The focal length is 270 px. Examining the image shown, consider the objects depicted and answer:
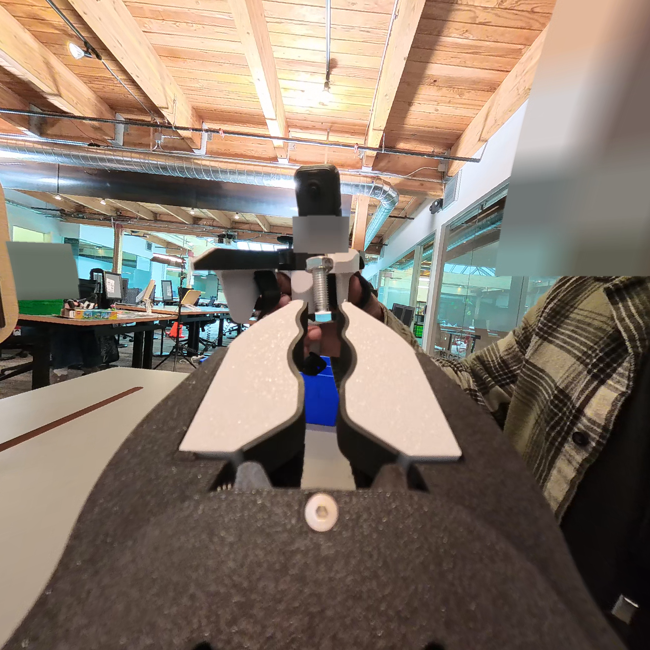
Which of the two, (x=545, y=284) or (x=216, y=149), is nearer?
(x=545, y=284)

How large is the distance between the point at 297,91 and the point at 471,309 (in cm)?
354.7

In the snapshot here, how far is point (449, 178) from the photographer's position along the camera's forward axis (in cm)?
388.5

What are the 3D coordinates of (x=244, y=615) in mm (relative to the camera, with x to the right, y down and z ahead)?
(-11, 41, 38)

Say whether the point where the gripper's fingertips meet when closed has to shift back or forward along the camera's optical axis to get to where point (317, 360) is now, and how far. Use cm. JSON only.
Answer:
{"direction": "forward", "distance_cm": 12.1}

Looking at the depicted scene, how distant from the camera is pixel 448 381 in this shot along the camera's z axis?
83mm

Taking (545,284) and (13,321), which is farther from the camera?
(545,284)

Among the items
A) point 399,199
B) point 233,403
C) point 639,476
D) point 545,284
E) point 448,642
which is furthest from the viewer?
point 399,199

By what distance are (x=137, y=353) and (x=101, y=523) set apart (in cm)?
364.3

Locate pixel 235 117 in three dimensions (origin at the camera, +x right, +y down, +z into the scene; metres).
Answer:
(-1.191, -2.762, 3.627)

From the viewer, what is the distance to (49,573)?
212 mm

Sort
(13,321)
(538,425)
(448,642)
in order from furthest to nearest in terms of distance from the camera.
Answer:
1. (13,321)
2. (538,425)
3. (448,642)

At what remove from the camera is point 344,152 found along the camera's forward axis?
393.8 cm

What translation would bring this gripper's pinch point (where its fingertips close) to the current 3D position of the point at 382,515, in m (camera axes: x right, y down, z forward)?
(0.011, 0.044, -0.094)

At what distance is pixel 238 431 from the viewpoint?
2.64 inches

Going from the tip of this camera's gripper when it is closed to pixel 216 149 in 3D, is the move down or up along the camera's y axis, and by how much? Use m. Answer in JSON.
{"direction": "up", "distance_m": 2.664}

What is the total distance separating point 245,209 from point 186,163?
38.60 inches

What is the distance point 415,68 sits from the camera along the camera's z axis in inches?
103.75

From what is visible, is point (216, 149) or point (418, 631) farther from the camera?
point (216, 149)

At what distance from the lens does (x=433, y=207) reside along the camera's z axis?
13.777 ft

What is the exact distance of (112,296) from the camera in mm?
3091

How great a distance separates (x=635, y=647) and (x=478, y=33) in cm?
354.1

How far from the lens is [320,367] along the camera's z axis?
0.877ft

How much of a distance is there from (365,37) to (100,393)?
334.5 cm

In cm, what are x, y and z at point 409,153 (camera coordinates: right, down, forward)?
(100.9, -206.1, 327.2)

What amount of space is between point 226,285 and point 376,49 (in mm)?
3439

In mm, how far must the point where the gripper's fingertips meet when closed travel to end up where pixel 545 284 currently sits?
3815
